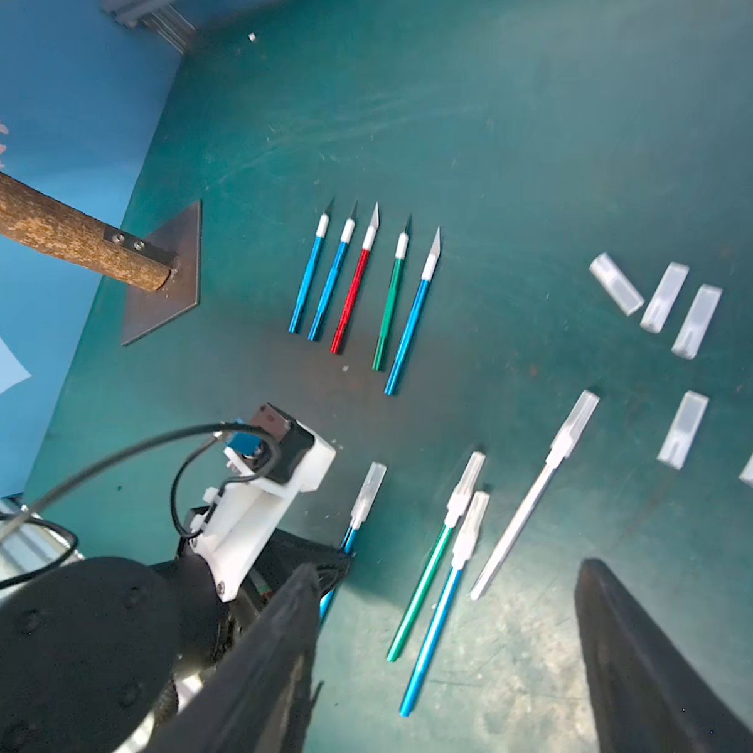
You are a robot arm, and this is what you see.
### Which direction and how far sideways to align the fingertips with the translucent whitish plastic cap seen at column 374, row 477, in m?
left: 0.053

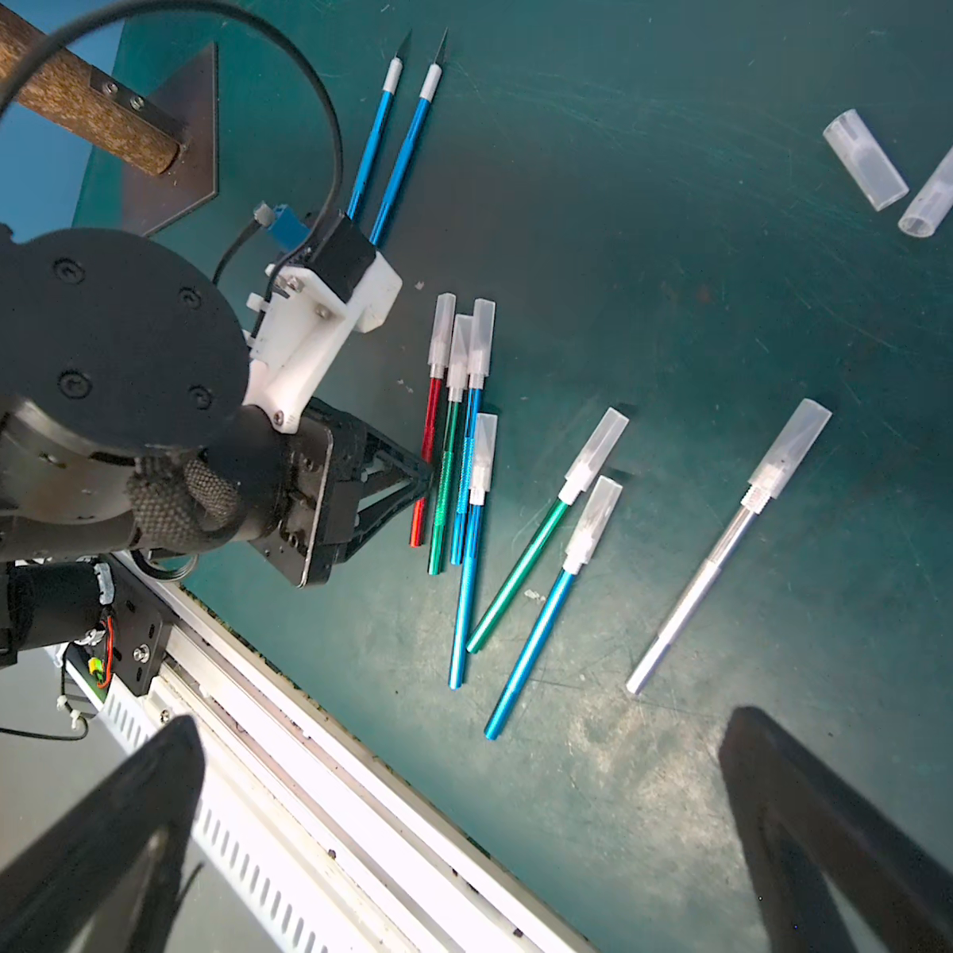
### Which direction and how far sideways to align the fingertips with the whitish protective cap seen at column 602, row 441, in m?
right: 0.073

